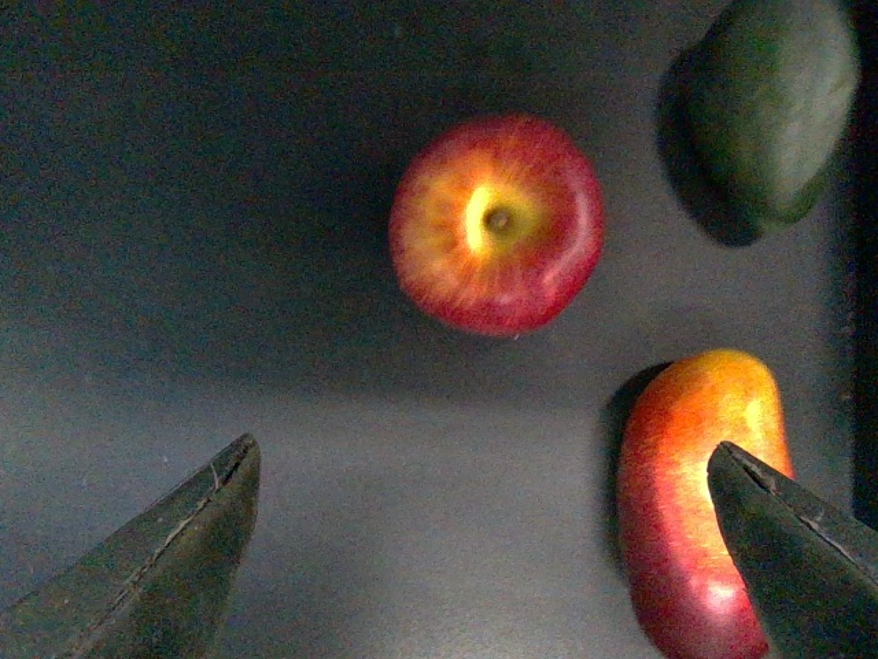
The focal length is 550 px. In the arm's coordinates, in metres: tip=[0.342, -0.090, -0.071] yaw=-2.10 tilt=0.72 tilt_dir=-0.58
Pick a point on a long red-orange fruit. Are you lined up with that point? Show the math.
Long red-orange fruit: pixel (693, 496)
Going straight down, the gripper lands at: (439, 449)
Offset right in the image ≈ 0.090 m
Offset up in the image ≈ -0.015 m
Image right, in the arm's axes = (cos(yaw), sin(yaw)) = (cos(-2.10), sin(-2.10)) = (-0.505, -0.863)
Image up, in the arm's axes = (-sin(yaw), cos(yaw)) = (0.863, -0.505)
Move = offset right · image right + offset up · image up = 0.090 · (-0.505, -0.863) + (-0.015) · (0.863, -0.505) = (-0.058, -0.070) m
Target = tip + move = (0.342, -0.090) + (-0.058, -0.070) = (0.284, -0.160) m
Length of the move = √((-0.058)² + (-0.070)²) = 0.091 m
Lined up (within 0.02 m)? 0.091 ≥ 0.02, so no
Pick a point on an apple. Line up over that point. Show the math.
Apple: pixel (497, 224)
Going straight down, the gripper lands at: (439, 449)
Offset right in the image ≈ 0.014 m
Offset up in the image ≈ 0.074 m
Image right, in the arm's axes = (cos(yaw), sin(yaw)) = (cos(-2.10), sin(-2.10)) = (-0.505, -0.863)
Image up, in the arm's axes = (-sin(yaw), cos(yaw)) = (0.863, -0.505)
Move = offset right · image right + offset up · image up = 0.014 · (-0.505, -0.863) + 0.074 · (0.863, -0.505) = (0.057, -0.049) m
Target = tip + move = (0.342, -0.090) + (0.057, -0.049) = (0.399, -0.139) m
Length of the move = √(0.057² + (-0.049)²) = 0.075 m
Lined up before moving (within 0.02 m)? 0.075 ≥ 0.02, so no
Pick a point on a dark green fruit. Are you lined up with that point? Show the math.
Dark green fruit: pixel (775, 111)
Going straight down, the gripper lands at: (439, 449)
Offset right in the image ≈ 0.123 m
Offset up in the image ≈ 0.129 m
Image right, in the arm's axes = (cos(yaw), sin(yaw)) = (cos(-2.10), sin(-2.10)) = (-0.505, -0.863)
Image up, in the arm's axes = (-sin(yaw), cos(yaw)) = (0.863, -0.505)
Move = offset right · image right + offset up · image up = 0.123 · (-0.505, -0.863) + 0.129 · (0.863, -0.505) = (0.049, -0.171) m
Target = tip + move = (0.342, -0.090) + (0.049, -0.171) = (0.391, -0.261) m
Length of the move = √(0.049² + (-0.171)²) = 0.178 m
Lined up (within 0.02 m)? 0.178 ≥ 0.02, so no
